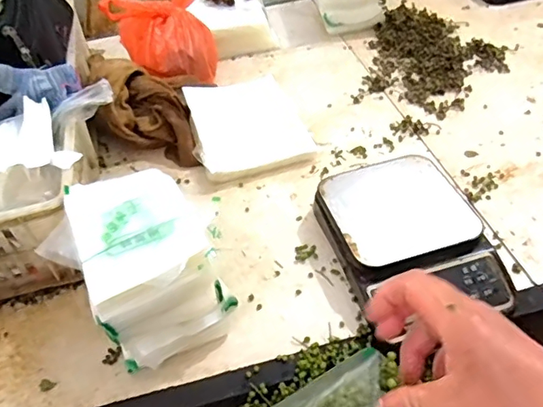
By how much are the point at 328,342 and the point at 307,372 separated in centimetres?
4.0

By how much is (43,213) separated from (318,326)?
0.302 metres

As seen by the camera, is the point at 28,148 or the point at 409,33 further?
the point at 409,33

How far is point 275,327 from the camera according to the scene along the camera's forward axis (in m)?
0.528

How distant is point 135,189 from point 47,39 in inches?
12.52

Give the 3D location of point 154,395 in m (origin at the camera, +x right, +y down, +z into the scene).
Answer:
(-0.113, 0.186, 0.490)

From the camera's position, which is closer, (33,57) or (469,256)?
(469,256)

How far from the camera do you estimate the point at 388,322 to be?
344mm

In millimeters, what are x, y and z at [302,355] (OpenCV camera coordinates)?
(30, 149, 496)

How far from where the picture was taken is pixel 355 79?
852 mm

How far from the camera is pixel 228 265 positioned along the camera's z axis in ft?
1.935

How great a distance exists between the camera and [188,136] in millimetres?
725

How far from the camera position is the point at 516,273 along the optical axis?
557mm

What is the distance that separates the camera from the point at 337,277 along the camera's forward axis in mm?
569

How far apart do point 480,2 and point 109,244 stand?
3.001 feet

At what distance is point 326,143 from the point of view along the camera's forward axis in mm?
735

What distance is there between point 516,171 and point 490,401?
0.471 meters

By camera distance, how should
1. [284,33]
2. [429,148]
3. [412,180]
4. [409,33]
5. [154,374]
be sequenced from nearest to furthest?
[154,374], [412,180], [429,148], [409,33], [284,33]

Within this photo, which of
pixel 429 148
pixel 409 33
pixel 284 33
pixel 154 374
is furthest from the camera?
pixel 284 33

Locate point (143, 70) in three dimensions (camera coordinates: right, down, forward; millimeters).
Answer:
(-200, -208, 793)

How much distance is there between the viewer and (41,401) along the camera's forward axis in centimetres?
49.4

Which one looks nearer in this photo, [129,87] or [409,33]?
[129,87]

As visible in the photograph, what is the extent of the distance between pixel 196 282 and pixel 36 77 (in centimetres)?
36.4
